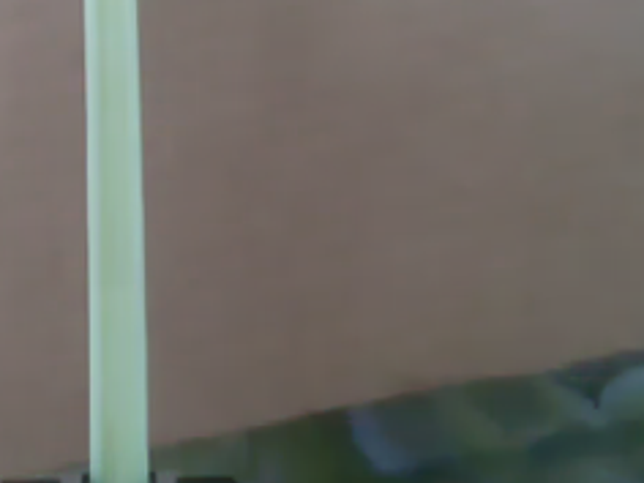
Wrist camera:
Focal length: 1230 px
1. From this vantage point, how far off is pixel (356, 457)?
Approx. 17.3 in.
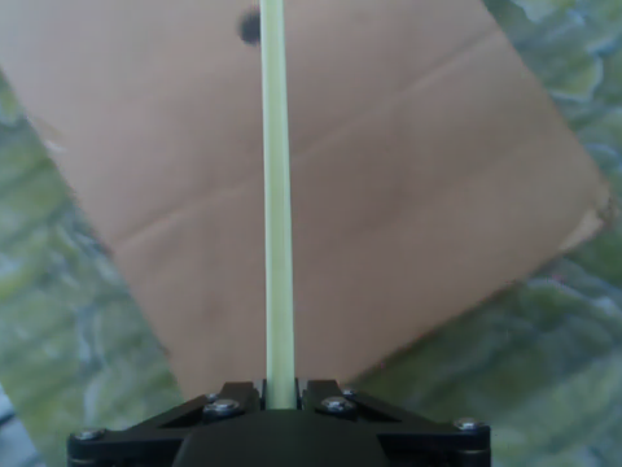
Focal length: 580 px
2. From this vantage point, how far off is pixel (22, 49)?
Approx. 18.4 in.
